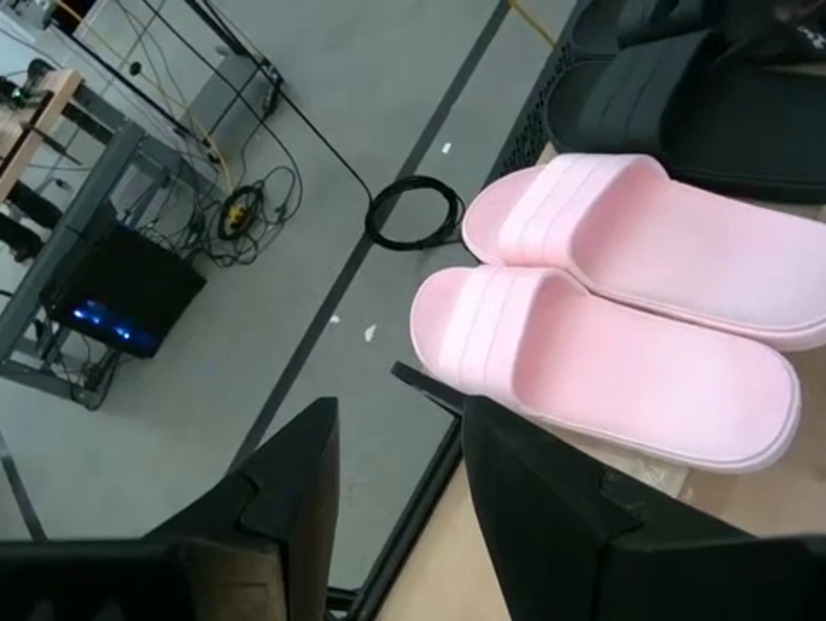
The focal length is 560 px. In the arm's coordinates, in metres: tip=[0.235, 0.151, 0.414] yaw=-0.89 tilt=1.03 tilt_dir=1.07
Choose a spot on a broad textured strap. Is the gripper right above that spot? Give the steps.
Broad textured strap: pixel (622, 115)
Spot straight below the gripper: (623, 570)
Error right in the image ≈ 0.075 m
Error up in the image ≈ 0.279 m
Image right, in the arm's axes = (cos(yaw), sin(yaw)) = (cos(-0.89), sin(-0.89)) = (0.629, -0.777)
Image up, in the arm's axes = (-sin(yaw), cos(yaw)) = (0.777, 0.629)
Move = error right · image right + error up · image up = 0.075 · (0.629, -0.777) + 0.279 · (0.777, 0.629) = (0.264, 0.117) m
Goal = tip + move = (0.235, 0.151) + (0.264, 0.117) = (0.499, 0.268) m
Distance to move = √(0.264² + 0.117²) = 0.289 m
Lined up (within 0.02 m)? 0.289 ≥ 0.02, so no
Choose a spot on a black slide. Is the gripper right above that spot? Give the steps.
Black slide: pixel (768, 135)
Spot straight below the gripper: (623, 570)
Error right in the image ≈ 0.146 m
Error up in the image ≈ 0.239 m
Image right, in the arm's axes = (cos(yaw), sin(yaw)) = (cos(-0.89), sin(-0.89)) = (0.629, -0.777)
Image up, in the arm's axes = (-sin(yaw), cos(yaw)) = (0.777, 0.629)
Move = error right · image right + error up · image up = 0.146 · (0.629, -0.777) + 0.239 · (0.777, 0.629) = (0.278, 0.037) m
Goal = tip + move = (0.235, 0.151) + (0.278, 0.037) = (0.513, 0.188) m
Distance to move = √(0.278² + 0.037²) = 0.280 m
Lined up (within 0.02 m)? 0.280 ≥ 0.02, so no
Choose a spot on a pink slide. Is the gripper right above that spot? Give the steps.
Pink slide: pixel (717, 262)
Spot straight below the gripper: (623, 570)
Error right in the image ≈ 0.093 m
Error up in the image ≈ 0.159 m
Image right, in the arm's axes = (cos(yaw), sin(yaw)) = (cos(-0.89), sin(-0.89)) = (0.629, -0.777)
Image up, in the arm's axes = (-sin(yaw), cos(yaw)) = (0.777, 0.629)
Move = error right · image right + error up · image up = 0.093 · (0.629, -0.777) + 0.159 · (0.777, 0.629) = (0.182, 0.028) m
Goal = tip + move = (0.235, 0.151) + (0.182, 0.028) = (0.417, 0.179) m
Distance to move = √(0.182² + 0.028²) = 0.184 m
Lined up (within 0.02 m)? 0.184 ≥ 0.02, so no
